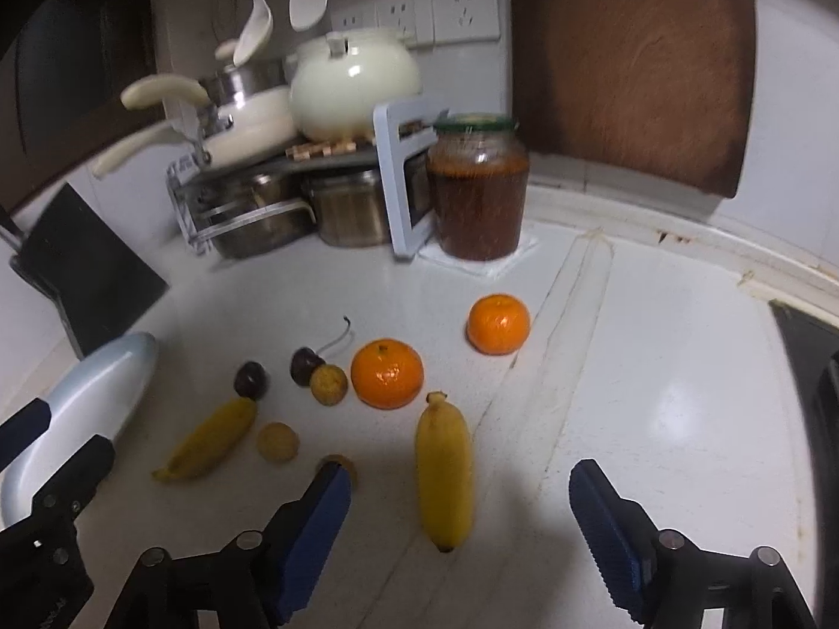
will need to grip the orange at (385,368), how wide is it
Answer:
47 millimetres
